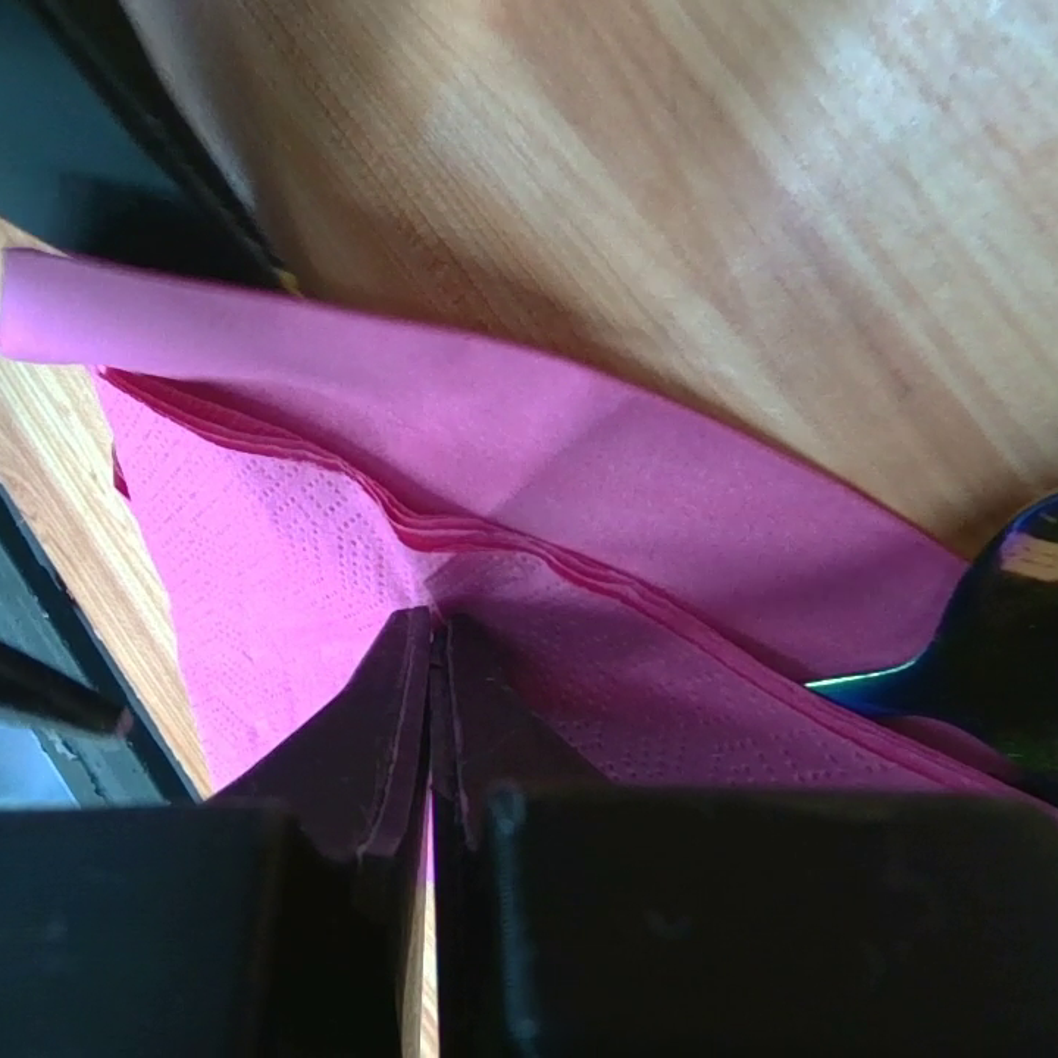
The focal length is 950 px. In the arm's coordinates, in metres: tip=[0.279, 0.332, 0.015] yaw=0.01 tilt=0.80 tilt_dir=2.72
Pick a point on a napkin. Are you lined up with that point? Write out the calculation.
Napkin: pixel (381, 465)
Going straight down, the gripper lands at: (427, 634)
Offset right in the picture: about -0.008 m
Offset up in the picture: about 0.028 m
Picture right, in the arm's axes = (cos(yaw), sin(yaw)) = (cos(0.01), sin(0.01)) = (1.000, 0.010)
Picture up, in the arm's axes = (-sin(yaw), cos(yaw)) = (-0.010, 1.000)
Move = offset right * picture right + offset up * picture up = -0.008 * (1.000, 0.010) + 0.028 * (-0.010, 1.000) = (-0.008, 0.028) m
Goal = tip + move = (0.279, 0.332) + (-0.008, 0.028) = (0.271, 0.360) m
Length of the move = sqrt((-0.008)^2 + 0.028^2) = 0.029 m
Lined up (within 0.02 m)? 0.029 >= 0.02, so no
